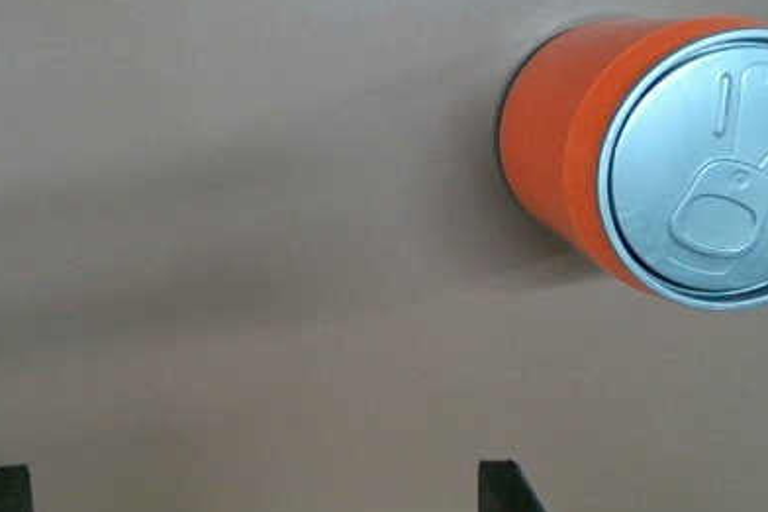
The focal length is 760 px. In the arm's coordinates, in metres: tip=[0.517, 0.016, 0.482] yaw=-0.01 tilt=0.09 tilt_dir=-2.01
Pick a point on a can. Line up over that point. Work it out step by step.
Can: at (704, 153)
Spot straight below the gripper: (308, 156)
Gap right in the image: about 0.237 m
Gap up in the image: about 0.026 m
Image right, in the arm's axes = (cos(yaw), sin(yaw)) = (cos(-0.01), sin(-0.01)) = (1.000, -0.010)
Image up, in the arm's axes = (-sin(yaw), cos(yaw)) = (0.010, 1.000)
Move = gap right * image right + gap up * image up = 0.237 * (1.000, -0.010) + 0.026 * (0.010, 1.000) = (0.237, 0.024) m
Target = tip + move = (0.517, 0.016) + (0.237, 0.024) = (0.754, 0.040) m
Distance to move = sqrt(0.237^2 + 0.024^2) = 0.238 m
Lined up before the move (within 0.02 m)? 0.238 >= 0.02, so no
